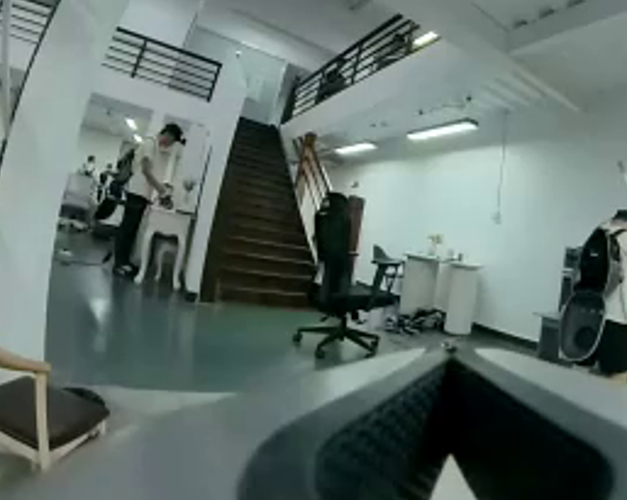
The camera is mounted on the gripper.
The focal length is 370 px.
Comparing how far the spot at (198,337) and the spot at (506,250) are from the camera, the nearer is the spot at (198,337).
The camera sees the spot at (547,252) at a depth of 282 cm.
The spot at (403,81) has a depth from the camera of 324 cm.
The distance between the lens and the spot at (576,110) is 244 cm.
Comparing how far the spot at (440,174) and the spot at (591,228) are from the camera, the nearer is the spot at (591,228).
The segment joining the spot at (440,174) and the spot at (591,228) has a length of 206 cm.
